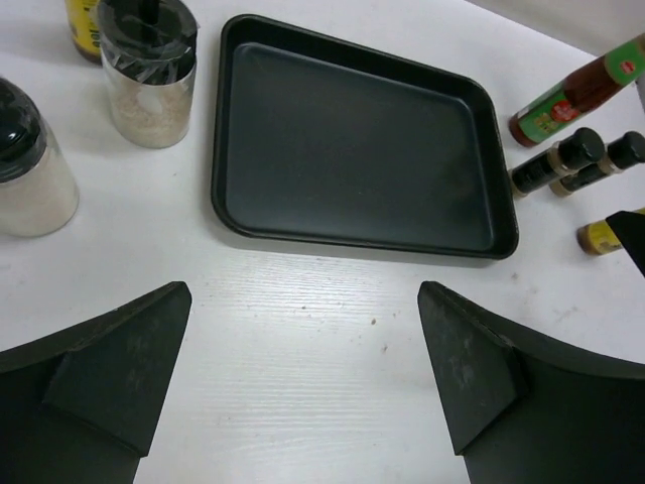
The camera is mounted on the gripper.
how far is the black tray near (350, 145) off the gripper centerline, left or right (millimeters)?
42mm right
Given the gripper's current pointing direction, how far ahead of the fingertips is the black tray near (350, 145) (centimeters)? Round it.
27cm
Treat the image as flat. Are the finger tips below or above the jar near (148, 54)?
below
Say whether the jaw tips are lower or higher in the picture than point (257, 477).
higher
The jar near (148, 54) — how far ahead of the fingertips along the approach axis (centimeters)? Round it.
17cm
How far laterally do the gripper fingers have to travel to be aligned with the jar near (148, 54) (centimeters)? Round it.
10cm left
